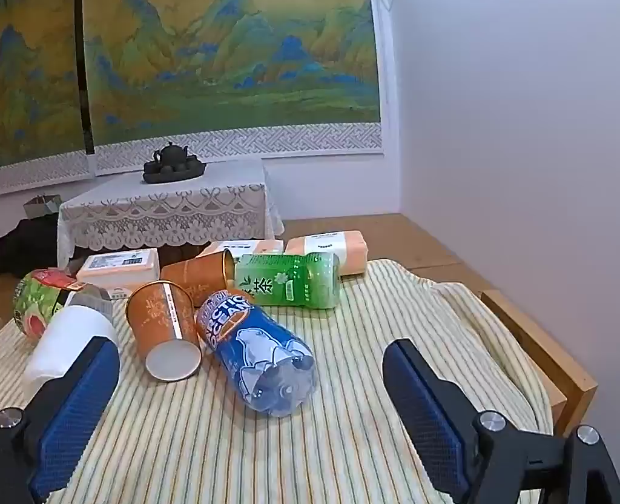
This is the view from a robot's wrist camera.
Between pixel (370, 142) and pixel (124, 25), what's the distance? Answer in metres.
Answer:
1.40 m.
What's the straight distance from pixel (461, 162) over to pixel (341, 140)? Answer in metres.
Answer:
0.71 m.
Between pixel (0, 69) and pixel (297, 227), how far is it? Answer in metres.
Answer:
1.90 m.
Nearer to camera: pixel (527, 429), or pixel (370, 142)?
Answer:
Pixel (527, 429).
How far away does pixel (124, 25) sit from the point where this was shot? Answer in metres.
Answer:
1.44 m.
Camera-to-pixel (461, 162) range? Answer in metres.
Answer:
1.29 m.
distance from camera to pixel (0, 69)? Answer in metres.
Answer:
1.34 m.
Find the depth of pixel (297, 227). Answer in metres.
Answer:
1.79 m.
